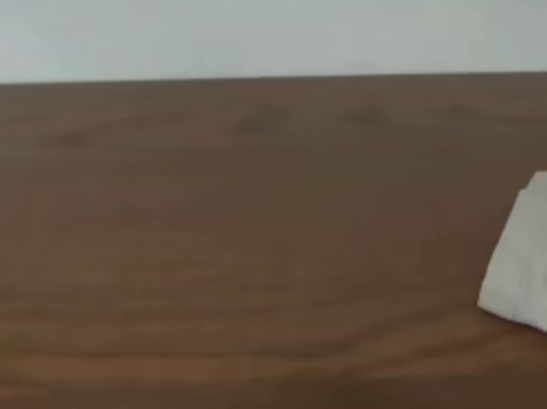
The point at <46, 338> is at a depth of thirty-five centimetres.
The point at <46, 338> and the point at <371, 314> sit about sixteen centimetres from each other.
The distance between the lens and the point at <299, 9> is fifty-eight centimetres.
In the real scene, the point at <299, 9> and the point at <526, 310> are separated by thirty-three centimetres, point to point.
